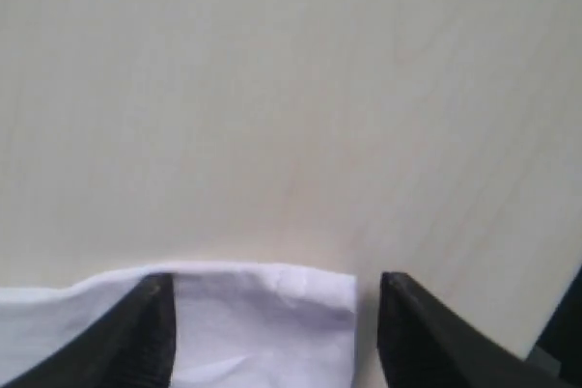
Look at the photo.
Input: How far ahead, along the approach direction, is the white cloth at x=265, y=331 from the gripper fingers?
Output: 0.6cm or so.
